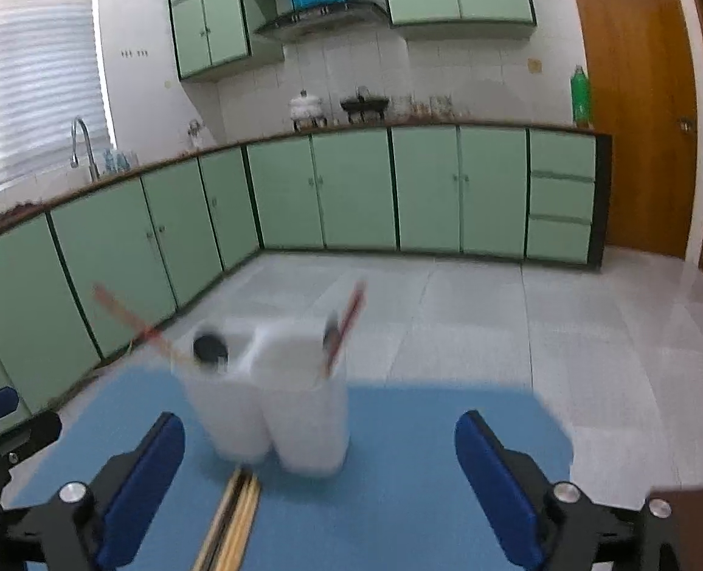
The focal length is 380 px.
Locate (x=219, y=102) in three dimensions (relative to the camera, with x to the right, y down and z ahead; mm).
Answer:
(-1013, -1490, 2601)

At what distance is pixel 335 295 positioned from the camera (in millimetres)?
1798

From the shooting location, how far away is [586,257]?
1.744 metres

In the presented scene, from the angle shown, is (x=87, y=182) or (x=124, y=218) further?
(x=87, y=182)

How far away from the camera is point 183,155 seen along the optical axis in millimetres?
1745

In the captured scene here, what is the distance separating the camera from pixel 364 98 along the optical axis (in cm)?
201.2

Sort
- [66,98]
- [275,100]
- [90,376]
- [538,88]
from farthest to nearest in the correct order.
[275,100], [538,88], [66,98], [90,376]

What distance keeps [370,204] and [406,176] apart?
273 mm

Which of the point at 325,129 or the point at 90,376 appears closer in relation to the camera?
the point at 90,376

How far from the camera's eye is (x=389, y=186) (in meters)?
2.001

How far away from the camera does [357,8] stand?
164.6 cm

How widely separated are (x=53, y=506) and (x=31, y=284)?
1.458 meters

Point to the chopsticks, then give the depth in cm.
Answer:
(221, 553), 23.6 cm

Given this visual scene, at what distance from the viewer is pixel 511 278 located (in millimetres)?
1801

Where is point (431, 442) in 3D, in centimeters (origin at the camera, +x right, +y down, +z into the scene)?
(8.2, 15.5, 34.3)

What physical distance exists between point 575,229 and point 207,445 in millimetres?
1966

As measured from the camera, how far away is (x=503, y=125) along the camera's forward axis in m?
1.634

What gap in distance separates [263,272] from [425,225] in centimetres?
97.6
